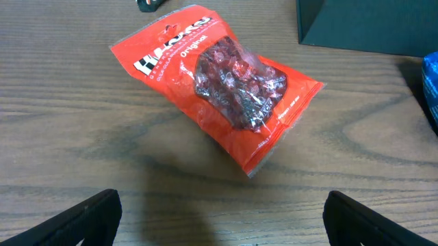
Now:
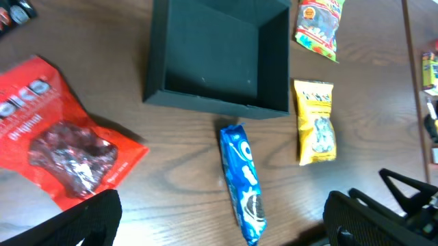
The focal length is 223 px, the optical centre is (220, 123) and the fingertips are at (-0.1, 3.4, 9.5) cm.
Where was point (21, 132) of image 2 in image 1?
[189, 49]
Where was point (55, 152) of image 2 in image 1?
[221, 71]
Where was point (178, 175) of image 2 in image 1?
[363, 133]
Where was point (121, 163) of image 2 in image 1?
[292, 96]
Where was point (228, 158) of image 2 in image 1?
out of view
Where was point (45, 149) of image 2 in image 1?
[211, 67]
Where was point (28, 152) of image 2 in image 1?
[194, 72]
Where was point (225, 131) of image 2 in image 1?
[432, 59]
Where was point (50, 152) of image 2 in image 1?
[215, 70]
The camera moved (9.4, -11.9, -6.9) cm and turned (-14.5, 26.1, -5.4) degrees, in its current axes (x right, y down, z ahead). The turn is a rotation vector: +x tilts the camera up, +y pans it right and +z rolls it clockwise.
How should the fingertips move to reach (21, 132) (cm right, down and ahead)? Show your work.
In image 1: (189, 49)
Lens distortion: small
Without the rotation = (189, 49) rotated by (14.5, -26.1, 5.4) degrees = (68, -56)
Disparity in y = -56 - 132 = -188 px
Pixels from centre = -56 - 123 = -179 px
Depth = (focal length * move down - pixels from centre * move ahead) / disparity = (223 * (-11.9) - (-179) * (-6.9)) / (-188) = (-2653.7 - 1235.1) / (-188) = -3888.8 / (-188) = 20.7 cm
Right of the camera: about -18.8 cm
Down from the camera: about 0.9 cm
From the fingertips = (right, down, depth) - fingertips = (-18.8, 0.9, 20.7) - (-0.1, 3.4, 9.5) = (-18.7, -2.5, 11.2) cm
Is that point where the fingertips would close? no
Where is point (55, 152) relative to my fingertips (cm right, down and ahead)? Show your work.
In image 1: (221, 71)
Lens distortion: small
Without the rotation = (221, 71) rotated by (14.5, -26.1, 5.4) degrees = (115, -10)
Disparity in y = -10 - 152 = -162 px
Pixels from centre = -10 - 123 = -133 px
Depth = (focal length * move down - pixels from centre * move ahead) / disparity = (223 * (-11.9) - (-133) * (-6.9)) / (-162) = (-2653.7 - 917.7) / (-162) = -3571.4 / (-162) = 22.0 cm
Right of the camera: about -16.5 cm
Down from the camera: about 2.9 cm
From the fingertips = (right, down, depth) - fingertips = (-16.5, 2.9, 22.0) - (-0.1, 3.4, 9.5) = (-16.4, -0.5, 12.5) cm
Is that point where the fingertips would close? no
